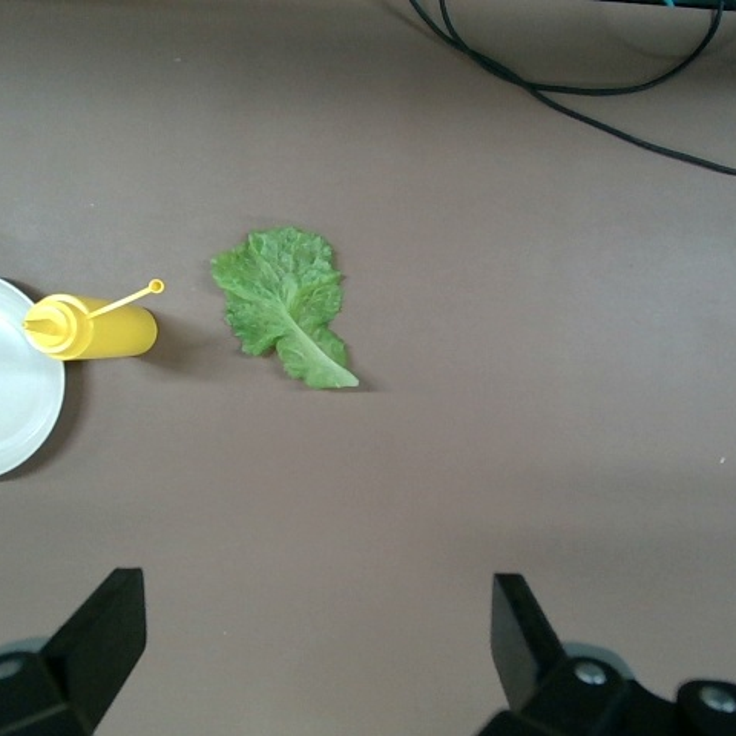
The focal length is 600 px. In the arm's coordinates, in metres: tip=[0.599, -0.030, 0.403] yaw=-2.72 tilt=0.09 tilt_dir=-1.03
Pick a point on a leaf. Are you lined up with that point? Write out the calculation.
Leaf: at (278, 276)
Spot straight below the gripper: (352, 422)
Offset right in the image ≈ -0.065 m
Offset up in the image ≈ 0.138 m
Image right, in the arm's axes = (cos(yaw), sin(yaw)) = (cos(-2.72), sin(-2.72)) = (-0.912, -0.409)
Image up, in the arm's axes = (-sin(yaw), cos(yaw)) = (0.409, -0.912)
Move = offset right · image right + offset up · image up = -0.065 · (-0.912, -0.409) + 0.138 · (0.409, -0.912) = (0.116, -0.099) m
Target = tip + move = (0.599, -0.030) + (0.116, -0.099) = (0.715, -0.129) m
Length of the move = √(0.116² + (-0.099)²) = 0.153 m
Lined up (within 0.02 m)? 0.153 ≥ 0.02, so no
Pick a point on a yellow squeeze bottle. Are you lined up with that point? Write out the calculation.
Yellow squeeze bottle: at (74, 328)
Spot straight below the gripper: (352, 422)
Offset right in the image ≈ -0.192 m
Offset up in the image ≈ 0.086 m
Image right, in the arm's axes = (cos(yaw), sin(yaw)) = (cos(-2.72), sin(-2.72)) = (-0.912, -0.409)
Image up, in the arm's axes = (-sin(yaw), cos(yaw)) = (0.409, -0.912)
Move = offset right · image right + offset up · image up = -0.192 · (-0.912, -0.409) + 0.086 · (0.409, -0.912) = (0.210, 0.000) m
Target = tip + move = (0.599, -0.030) + (0.210, 0.000) = (0.809, -0.030) m
Length of the move = √(0.210² + 0.000²) = 0.210 m
Lined up (within 0.02 m)? 0.210 ≥ 0.02, so no
